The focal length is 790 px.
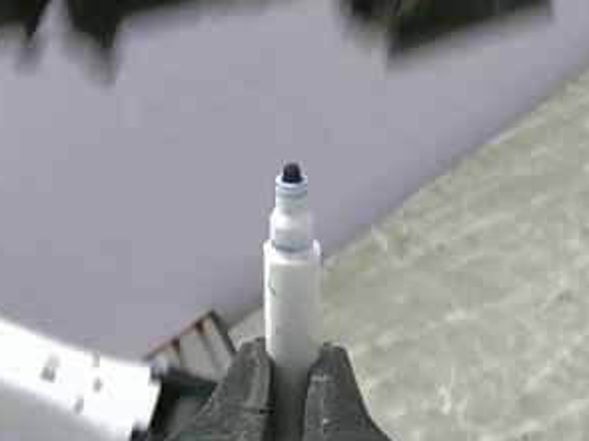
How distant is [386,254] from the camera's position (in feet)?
2.471

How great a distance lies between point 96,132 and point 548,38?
0.475m

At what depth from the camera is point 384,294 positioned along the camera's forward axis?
0.708 metres

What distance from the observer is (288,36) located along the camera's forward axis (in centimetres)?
73.9

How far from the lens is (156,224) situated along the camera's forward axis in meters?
0.764

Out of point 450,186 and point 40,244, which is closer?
point 40,244

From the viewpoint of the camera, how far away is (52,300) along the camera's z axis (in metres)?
0.755

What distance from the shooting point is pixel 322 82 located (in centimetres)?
76.7

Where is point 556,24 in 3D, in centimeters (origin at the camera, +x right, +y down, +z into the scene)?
(27.7, -20.7, 83.2)

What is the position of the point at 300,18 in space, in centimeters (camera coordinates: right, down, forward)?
(0.6, -18.5, 73.6)

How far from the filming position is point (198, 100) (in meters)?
0.732

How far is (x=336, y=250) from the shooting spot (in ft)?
2.750

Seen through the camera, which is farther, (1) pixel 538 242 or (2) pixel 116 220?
(2) pixel 116 220

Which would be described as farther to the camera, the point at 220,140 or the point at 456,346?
the point at 220,140

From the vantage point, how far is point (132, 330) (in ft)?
2.606

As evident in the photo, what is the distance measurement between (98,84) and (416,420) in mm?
393

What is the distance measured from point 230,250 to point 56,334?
0.188 meters

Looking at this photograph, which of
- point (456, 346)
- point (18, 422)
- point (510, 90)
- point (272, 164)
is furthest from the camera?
point (510, 90)

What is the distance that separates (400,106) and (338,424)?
72.5 cm

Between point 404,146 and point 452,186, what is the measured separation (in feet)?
0.234

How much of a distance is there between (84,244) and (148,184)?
0.271 feet

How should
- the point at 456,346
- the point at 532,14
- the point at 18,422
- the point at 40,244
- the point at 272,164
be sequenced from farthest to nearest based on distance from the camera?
the point at 272,164 → the point at 40,244 → the point at 456,346 → the point at 18,422 → the point at 532,14

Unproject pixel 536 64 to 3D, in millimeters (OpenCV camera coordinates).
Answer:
(258, -166, 838)
